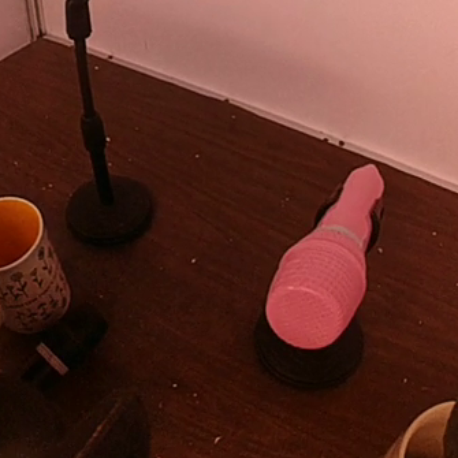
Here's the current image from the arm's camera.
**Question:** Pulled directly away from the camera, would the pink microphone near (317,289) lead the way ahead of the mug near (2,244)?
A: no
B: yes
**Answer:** A

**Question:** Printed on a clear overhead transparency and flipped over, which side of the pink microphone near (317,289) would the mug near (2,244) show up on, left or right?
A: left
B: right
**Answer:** B

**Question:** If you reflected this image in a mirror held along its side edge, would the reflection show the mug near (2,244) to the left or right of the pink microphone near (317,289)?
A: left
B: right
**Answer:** B

